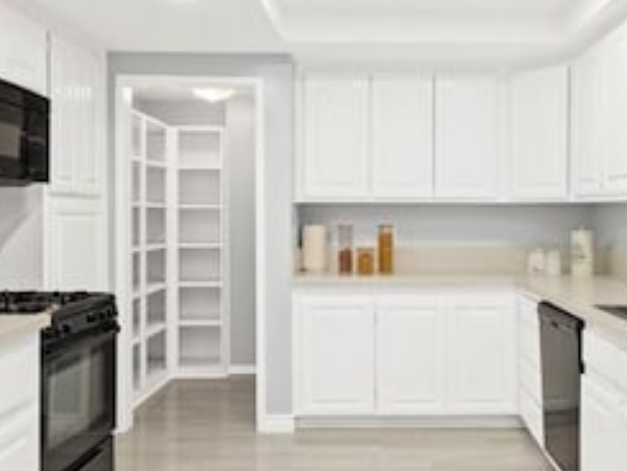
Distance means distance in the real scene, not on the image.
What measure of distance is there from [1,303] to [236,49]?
79.5 inches

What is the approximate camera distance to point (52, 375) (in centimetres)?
305

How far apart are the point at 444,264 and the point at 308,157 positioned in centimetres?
115

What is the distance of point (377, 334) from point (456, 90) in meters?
1.56

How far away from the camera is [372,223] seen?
537cm

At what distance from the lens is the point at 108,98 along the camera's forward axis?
4.78 metres

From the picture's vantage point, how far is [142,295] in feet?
18.1

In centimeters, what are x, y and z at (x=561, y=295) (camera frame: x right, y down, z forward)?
(117, 28, 373)

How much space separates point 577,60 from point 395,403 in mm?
2211

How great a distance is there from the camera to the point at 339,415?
4.73 metres

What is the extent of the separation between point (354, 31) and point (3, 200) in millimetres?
1957

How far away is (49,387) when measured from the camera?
9.92ft

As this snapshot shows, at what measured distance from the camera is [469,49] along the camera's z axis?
4.51 metres

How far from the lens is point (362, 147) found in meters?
4.99

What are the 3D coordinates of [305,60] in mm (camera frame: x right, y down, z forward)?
(-28, -1036, 4853)

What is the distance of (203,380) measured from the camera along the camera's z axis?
6.20 metres

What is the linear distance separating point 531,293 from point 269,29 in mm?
1899

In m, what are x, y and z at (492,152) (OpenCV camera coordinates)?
(1.11, -0.51, 4.93)

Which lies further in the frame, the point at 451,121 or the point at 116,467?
the point at 451,121
